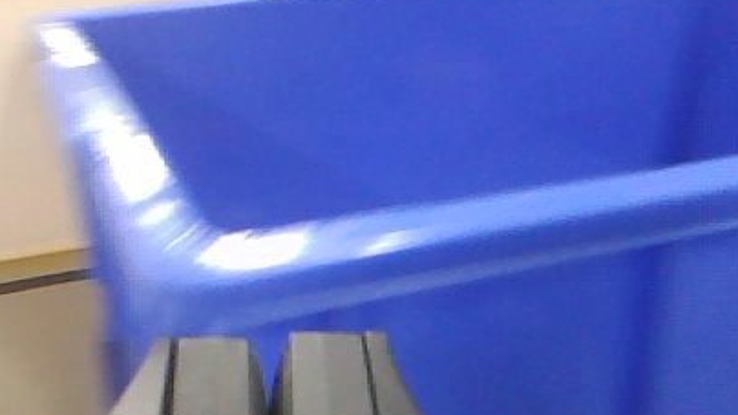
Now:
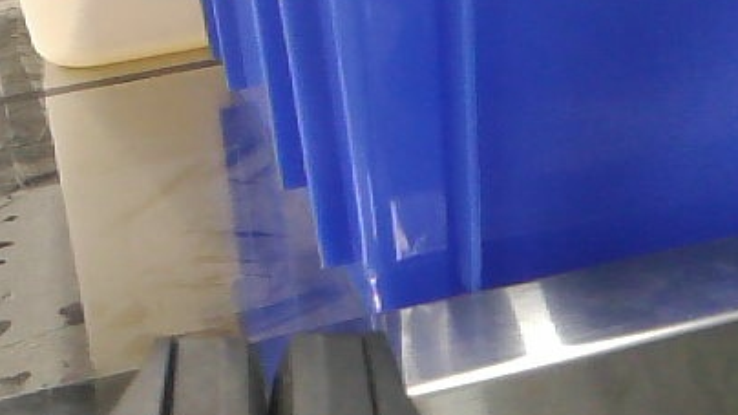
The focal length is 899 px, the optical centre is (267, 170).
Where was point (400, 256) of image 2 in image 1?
out of view
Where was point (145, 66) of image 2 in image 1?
[26, 270]
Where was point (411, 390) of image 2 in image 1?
out of view
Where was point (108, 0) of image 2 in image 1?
out of view
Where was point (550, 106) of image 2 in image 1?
out of view
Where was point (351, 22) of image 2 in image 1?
out of view
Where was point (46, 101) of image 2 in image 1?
out of view
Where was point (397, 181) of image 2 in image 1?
out of view
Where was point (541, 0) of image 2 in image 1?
out of view
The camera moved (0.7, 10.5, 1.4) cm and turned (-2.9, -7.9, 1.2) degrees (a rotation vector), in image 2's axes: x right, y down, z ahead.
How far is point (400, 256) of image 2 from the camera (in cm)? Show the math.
In image 1: out of view, so can't triangulate
Depth ≈ 25.5 cm
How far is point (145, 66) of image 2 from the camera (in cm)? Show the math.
In image 1: (26, 270)
Lens distortion: small
With the camera's turn undone = (26, 270) rotated by (2.9, 7.9, -1.2) degrees = (157, 226)
Parallax in y = 226 - 66 = 160 px
Pixels from centre = 226 - 170 = 56 px
Depth = (focal length × move down - pixels from centre × move ahead) / parallax = (899 × 10.5 - 56 × 1.4) / 160 = (9439.5 - 78.4) / 160 = 9361.1 / 160 = 58.5 cm
